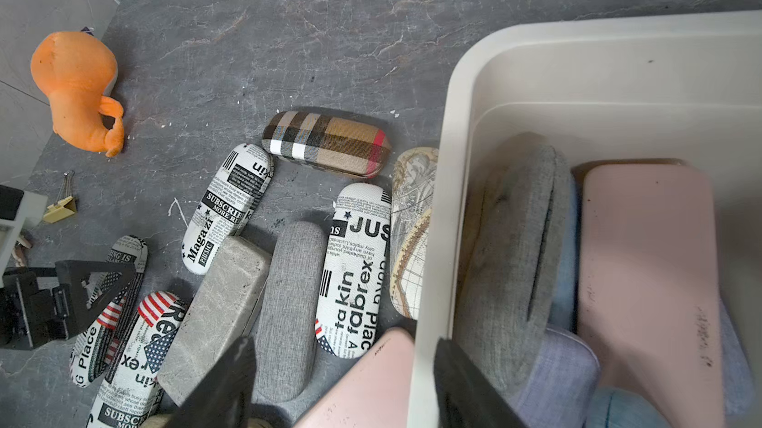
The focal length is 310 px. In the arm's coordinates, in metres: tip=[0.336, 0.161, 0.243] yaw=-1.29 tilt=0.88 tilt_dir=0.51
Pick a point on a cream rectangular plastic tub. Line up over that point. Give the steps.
Cream rectangular plastic tub: pixel (682, 86)
Going straight down, the gripper lands at: (412, 325)
Offset right in the picture ~ 0.170 m
Offset up in the picture ~ 0.122 m
Picture right, in the arm's axes = (cos(yaw), sin(yaw)) = (cos(-1.29), sin(-1.29)) = (0.277, -0.961)
Picture up, in the arm's axes = (-sin(yaw), cos(yaw)) = (0.961, 0.277)
Move = offset right * picture right + offset up * picture up = 0.170 * (0.277, -0.961) + 0.122 * (0.961, 0.277) = (0.164, -0.130) m
Target = tip + move = (0.336, 0.161) + (0.164, -0.130) = (0.500, 0.031) m
Distance to move = sqrt(0.164**2 + (-0.130)**2) = 0.209 m
Lined up before moving (within 0.02 m)? 0.209 >= 0.02, so no
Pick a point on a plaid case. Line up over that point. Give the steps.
Plaid case: pixel (335, 145)
Going straight down, the gripper lands at: (412, 325)
Offset right in the picture ~ -0.070 m
Offset up in the picture ~ 0.172 m
Picture right, in the arm's axes = (cos(yaw), sin(yaw)) = (cos(-1.29), sin(-1.29)) = (0.277, -0.961)
Picture up, in the arm's axes = (-sin(yaw), cos(yaw)) = (0.961, 0.277)
Move = offset right * picture right + offset up * picture up = -0.070 * (0.277, -0.961) + 0.172 * (0.961, 0.277) = (0.146, 0.115) m
Target = tip + move = (0.336, 0.161) + (0.146, 0.115) = (0.482, 0.276) m
Distance to move = sqrt(0.146**2 + 0.115**2) = 0.186 m
Lined up before moving (within 0.02 m)? 0.186 >= 0.02, so no
